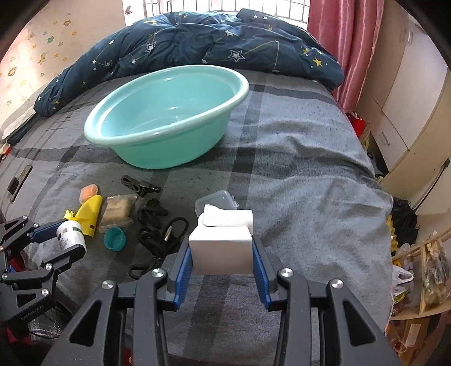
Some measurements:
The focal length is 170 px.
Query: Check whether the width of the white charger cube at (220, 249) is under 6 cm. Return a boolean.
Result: true
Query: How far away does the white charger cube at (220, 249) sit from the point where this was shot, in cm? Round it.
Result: 10 cm.
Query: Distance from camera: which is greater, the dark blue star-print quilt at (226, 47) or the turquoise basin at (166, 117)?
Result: Farther: the dark blue star-print quilt
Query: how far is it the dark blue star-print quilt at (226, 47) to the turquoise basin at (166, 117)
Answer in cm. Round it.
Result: About 35 cm apart.
